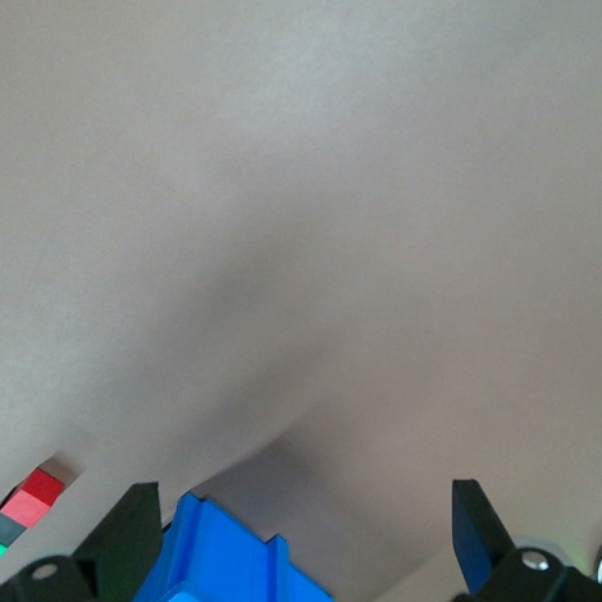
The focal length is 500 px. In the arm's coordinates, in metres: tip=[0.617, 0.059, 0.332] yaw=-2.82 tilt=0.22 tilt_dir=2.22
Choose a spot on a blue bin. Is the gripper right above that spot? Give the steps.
Blue bin: at (213, 569)
Where the gripper would land: (300, 262)
Error right in the image ≈ -0.094 m
Error up in the image ≈ -0.275 m
Image right, in the arm's axes = (cos(yaw), sin(yaw)) = (cos(-2.82), sin(-2.82)) = (-0.949, -0.316)
Image up, in the arm's axes = (-sin(yaw), cos(yaw)) = (0.316, -0.949)
Move = error right · image right + error up · image up = -0.094 · (-0.949, -0.316) + (-0.275) · (0.316, -0.949) = (0.002, 0.291) m
Goal = tip + move = (0.617, 0.059) + (0.002, 0.291) = (0.619, 0.350) m
Length of the move = √(0.002² + 0.291²) = 0.291 m
Lined up (within 0.02 m)? 0.291 ≥ 0.02, so no
